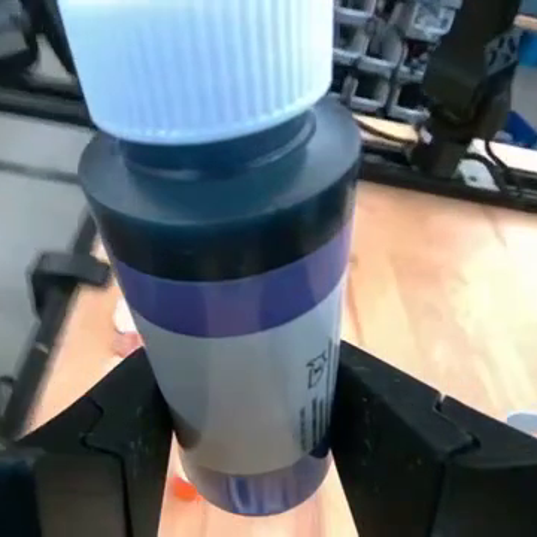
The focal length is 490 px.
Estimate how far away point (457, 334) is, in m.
0.415
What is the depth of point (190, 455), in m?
0.091
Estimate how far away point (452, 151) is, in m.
0.555
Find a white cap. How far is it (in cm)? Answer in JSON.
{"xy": [202, 69], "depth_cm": 4.5}
